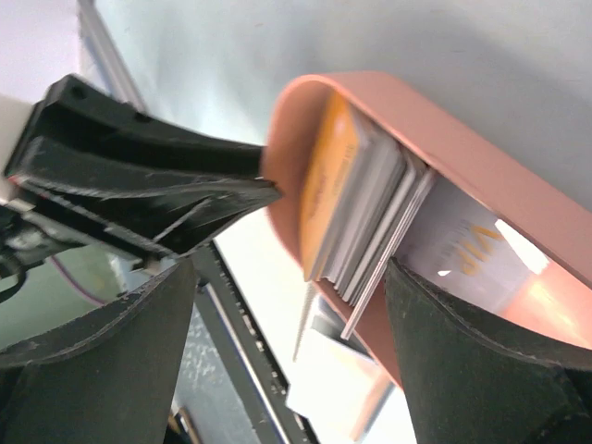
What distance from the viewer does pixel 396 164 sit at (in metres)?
0.157

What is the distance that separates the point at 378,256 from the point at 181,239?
0.119m

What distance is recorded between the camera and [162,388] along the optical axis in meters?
0.110

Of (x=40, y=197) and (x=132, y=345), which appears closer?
(x=132, y=345)

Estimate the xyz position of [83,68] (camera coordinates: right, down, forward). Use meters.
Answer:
(-0.346, -0.250, 0.642)

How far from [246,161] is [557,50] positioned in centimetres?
14.7

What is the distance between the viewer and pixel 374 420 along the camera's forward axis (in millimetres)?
250

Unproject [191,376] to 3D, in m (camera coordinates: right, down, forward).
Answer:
(-0.165, 0.245, 0.627)

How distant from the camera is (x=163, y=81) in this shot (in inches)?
16.00

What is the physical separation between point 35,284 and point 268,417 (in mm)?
1564

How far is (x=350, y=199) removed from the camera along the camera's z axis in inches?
6.78

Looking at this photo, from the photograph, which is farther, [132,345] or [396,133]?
[396,133]

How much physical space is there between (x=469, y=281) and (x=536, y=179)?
0.178 feet

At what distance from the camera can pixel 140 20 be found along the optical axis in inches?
16.22

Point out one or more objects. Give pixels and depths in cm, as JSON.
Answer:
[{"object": "tray", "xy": [489, 177], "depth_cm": 13.1}]

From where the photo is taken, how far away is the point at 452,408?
0.286 feet

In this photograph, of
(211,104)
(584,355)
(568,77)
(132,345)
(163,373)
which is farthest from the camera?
(211,104)

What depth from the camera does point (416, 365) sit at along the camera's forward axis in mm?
112
